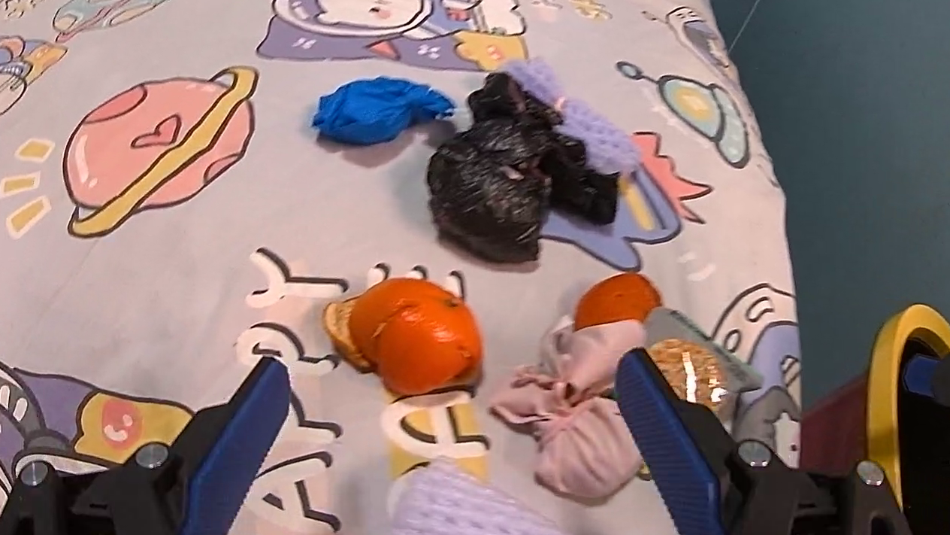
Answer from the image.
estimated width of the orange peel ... 64 mm
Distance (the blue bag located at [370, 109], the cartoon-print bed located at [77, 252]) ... 201 mm
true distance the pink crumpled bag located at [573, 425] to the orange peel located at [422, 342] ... 72 mm
